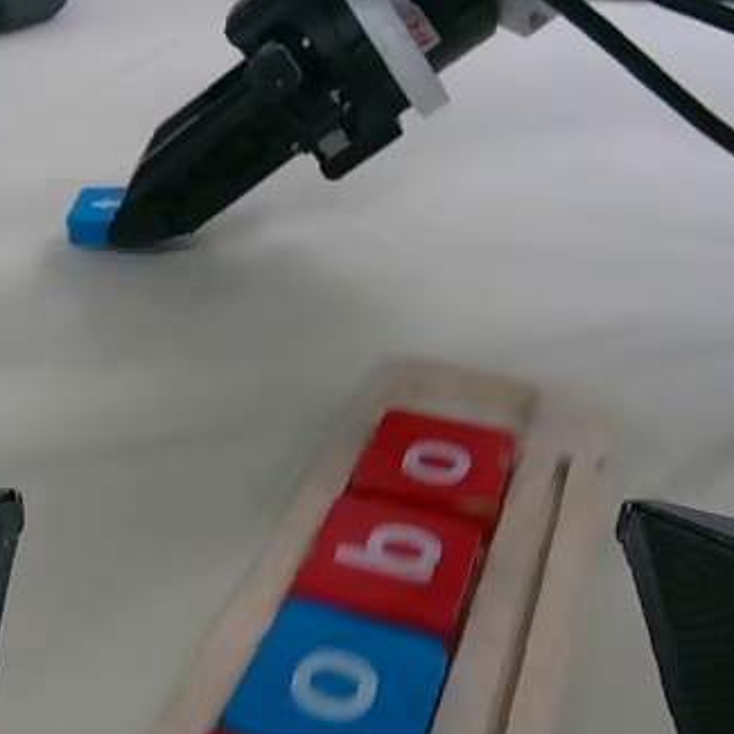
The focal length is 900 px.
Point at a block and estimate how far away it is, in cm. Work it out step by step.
Location: (339, 687)
Endpoints: (256, 652), (429, 724)
Apparent size = √((429 - 256)² + (724 - 652)²) = 187 px
True size ≈ 3.0 cm
Depth = focal length × true size / apparent size = 900 × 3.0 / 187 = 14.4 cm
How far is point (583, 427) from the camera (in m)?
0.204
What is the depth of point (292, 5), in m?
0.251
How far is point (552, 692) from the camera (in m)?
0.145
